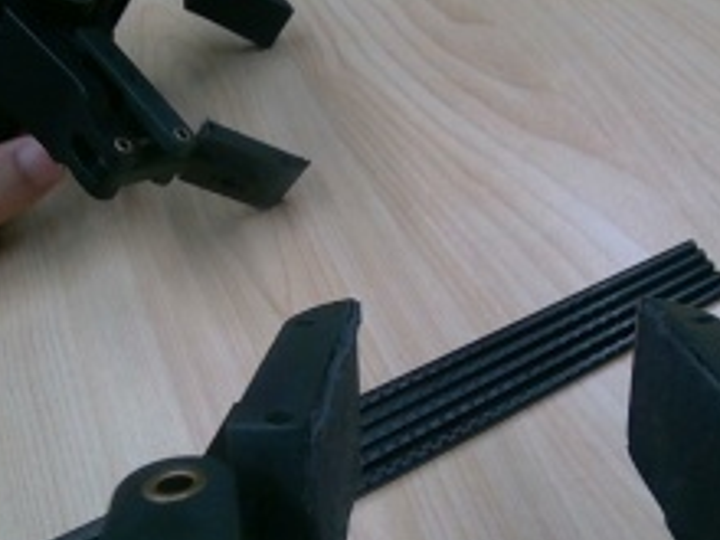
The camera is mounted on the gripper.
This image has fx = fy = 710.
Comparing pixel column 214, row 148 and pixel column 427, row 482, the more distant object is pixel column 214, row 148.
Looking through the camera, pixel column 571, row 328 is about 22 cm away.
The camera sees pixel column 682, row 34 at a depth of 29 cm.
The distance from the camera to pixel column 652, row 515 is 18 cm.
Measured in 3D, the distance from pixel column 652, row 515 to pixel column 204, row 220 is 18 cm.
